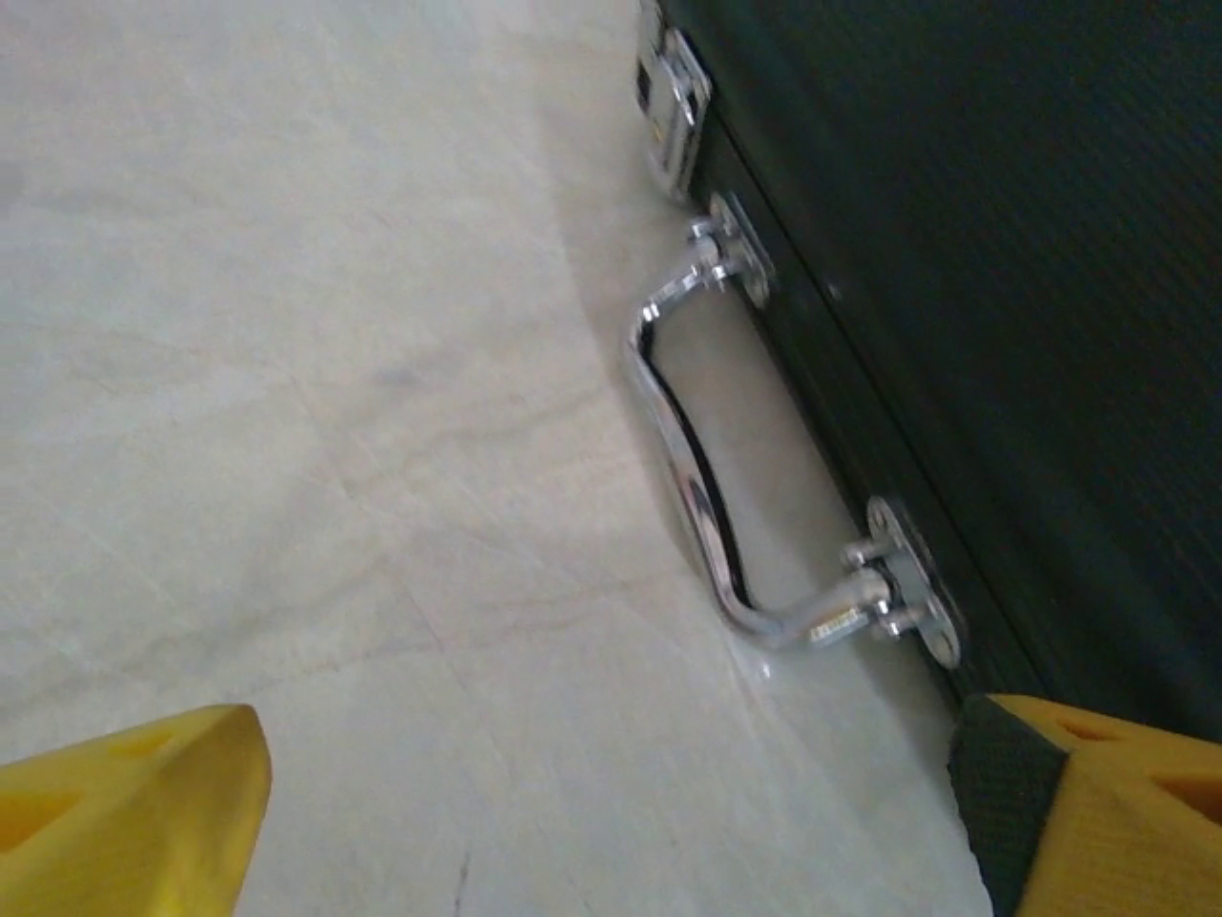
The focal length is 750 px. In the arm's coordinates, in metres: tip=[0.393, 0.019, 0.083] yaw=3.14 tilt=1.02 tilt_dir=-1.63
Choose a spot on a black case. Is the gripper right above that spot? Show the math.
Black case: pixel (978, 186)
Spot straight below the gripper: (584, 817)
Error right in the picture ≈ 0.078 m
Error up in the picture ≈ 0.112 m
Picture right, in the arm's axes = (cos(yaw), sin(yaw)) = (cos(3.14), sin(3.14)) = (-1.000, 0.002)
Picture up, in the arm's axes = (-sin(yaw), cos(yaw)) = (-0.002, -1.000)
Move = error right × picture right + error up × picture up = 0.078 × (-1.000, 0.002) + 0.112 × (-0.002, -1.000) = (-0.078, -0.112) m
Goal = tip + move = (0.393, 0.019) + (-0.078, -0.112) = (0.315, -0.093) m
Distance to move = √((-0.078)² + (-0.112)²) = 0.136 m
Lined up (within 0.02 m)? 0.136 ≥ 0.02, so no
